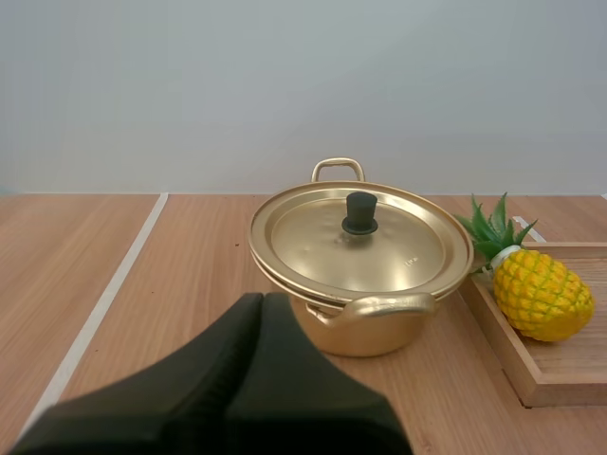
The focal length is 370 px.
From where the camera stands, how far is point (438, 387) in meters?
0.26

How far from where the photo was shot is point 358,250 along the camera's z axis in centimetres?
26.6

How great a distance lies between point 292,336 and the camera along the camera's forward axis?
9.4 cm

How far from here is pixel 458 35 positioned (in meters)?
0.40

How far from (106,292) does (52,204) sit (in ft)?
0.67

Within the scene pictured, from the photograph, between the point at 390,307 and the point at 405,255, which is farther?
the point at 405,255

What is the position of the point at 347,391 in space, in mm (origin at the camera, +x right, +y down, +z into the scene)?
(7, 29, 65)

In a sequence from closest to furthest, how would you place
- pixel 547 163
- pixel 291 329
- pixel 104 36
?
pixel 291 329, pixel 104 36, pixel 547 163

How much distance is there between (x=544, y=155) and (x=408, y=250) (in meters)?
0.34

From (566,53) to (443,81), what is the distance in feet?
0.46

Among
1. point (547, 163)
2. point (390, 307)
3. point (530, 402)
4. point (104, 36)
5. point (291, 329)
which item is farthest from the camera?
point (547, 163)

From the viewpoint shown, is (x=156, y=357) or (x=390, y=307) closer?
(x=390, y=307)

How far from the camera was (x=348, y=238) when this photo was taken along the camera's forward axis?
0.911ft

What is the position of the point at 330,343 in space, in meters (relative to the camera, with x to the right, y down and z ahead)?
(0.014, 0.083, 0.261)

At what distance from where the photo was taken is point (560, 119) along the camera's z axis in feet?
1.50

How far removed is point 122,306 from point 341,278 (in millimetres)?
193

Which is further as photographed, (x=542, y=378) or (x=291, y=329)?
(x=542, y=378)

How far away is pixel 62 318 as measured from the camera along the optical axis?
294 millimetres

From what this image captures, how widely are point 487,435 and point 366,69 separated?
36.2 centimetres

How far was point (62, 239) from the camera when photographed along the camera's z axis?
15.24 inches

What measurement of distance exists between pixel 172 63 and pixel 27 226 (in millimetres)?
241

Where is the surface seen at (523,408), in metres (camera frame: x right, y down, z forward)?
(0.143, 0.122, 0.245)

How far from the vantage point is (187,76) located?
0.41m
